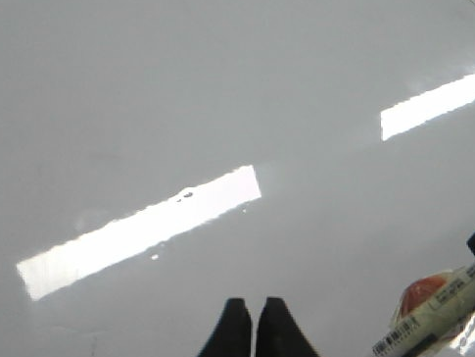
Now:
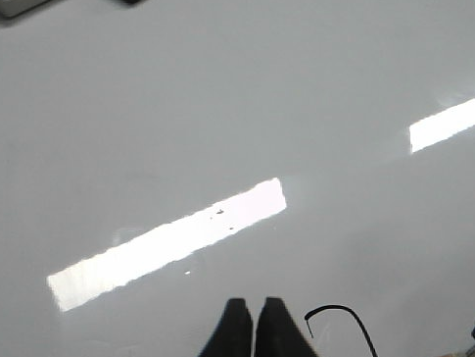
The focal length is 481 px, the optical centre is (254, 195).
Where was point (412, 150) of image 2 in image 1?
[385, 135]
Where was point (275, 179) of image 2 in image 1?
[250, 167]
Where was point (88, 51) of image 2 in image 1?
[52, 28]
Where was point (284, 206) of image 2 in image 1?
[259, 194]
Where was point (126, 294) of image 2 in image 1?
[94, 282]
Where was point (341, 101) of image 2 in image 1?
[314, 85]
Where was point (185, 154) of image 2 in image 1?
[155, 137]
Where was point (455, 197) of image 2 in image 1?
[426, 183]
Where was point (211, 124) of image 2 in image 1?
[182, 106]
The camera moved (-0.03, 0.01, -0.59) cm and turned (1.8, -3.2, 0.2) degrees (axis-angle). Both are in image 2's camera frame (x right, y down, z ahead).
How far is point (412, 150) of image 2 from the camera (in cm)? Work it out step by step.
Match in image 1: (385, 135)
Lens distortion: small
Corrected for the turn = (385, 135) rotated by (-1.8, 3.2, -0.2) degrees = (414, 149)
Parallax in x = 414 - 412 = 2 px, too small to triangulate
Estimated depth ≈ 43.7 cm
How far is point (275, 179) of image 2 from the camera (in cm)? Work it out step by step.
Match in image 1: (250, 167)
Lens distortion: small
Corrected for the turn = (250, 167) rotated by (-1.8, 3.2, -0.2) degrees = (277, 182)
Parallax in y = 182 - 179 = 3 px, too small to triangulate
Estimated depth ≈ 38.4 cm
